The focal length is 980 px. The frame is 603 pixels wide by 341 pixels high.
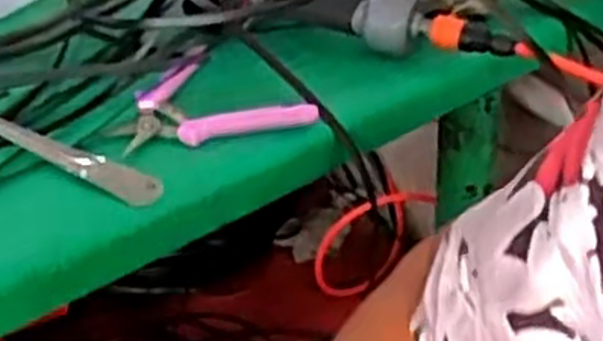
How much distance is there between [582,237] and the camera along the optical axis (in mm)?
262

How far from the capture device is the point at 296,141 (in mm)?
691

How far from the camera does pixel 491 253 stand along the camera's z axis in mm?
301

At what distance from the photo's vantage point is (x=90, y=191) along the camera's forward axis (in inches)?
25.25

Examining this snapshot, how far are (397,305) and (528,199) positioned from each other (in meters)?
0.079

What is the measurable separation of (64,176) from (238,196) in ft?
0.381

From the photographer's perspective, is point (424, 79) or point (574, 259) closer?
point (574, 259)

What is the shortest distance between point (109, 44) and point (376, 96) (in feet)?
0.722

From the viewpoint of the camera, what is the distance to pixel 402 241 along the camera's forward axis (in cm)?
128.9

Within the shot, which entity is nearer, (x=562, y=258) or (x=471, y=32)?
(x=562, y=258)

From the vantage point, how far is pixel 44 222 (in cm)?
62.2

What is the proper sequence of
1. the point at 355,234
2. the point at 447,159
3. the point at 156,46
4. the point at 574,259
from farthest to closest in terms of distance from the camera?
the point at 355,234 > the point at 447,159 > the point at 156,46 > the point at 574,259

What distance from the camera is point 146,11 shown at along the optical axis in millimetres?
785

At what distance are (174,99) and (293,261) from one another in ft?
2.067

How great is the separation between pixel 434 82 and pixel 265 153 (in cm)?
15.4

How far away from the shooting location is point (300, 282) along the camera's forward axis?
1274mm

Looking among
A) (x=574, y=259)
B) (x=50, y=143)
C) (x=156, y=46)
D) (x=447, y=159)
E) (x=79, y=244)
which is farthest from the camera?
(x=447, y=159)

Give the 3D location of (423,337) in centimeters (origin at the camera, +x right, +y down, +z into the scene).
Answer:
(4.0, 5.5, 32.0)

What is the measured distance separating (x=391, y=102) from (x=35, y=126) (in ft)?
0.853

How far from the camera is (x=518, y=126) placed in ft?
3.336

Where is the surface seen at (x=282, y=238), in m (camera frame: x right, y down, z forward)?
(-0.025, 0.091, 1.298)

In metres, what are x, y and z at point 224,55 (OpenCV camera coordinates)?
(-0.058, -0.088, 0.746)

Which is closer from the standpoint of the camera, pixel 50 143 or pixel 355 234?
pixel 50 143
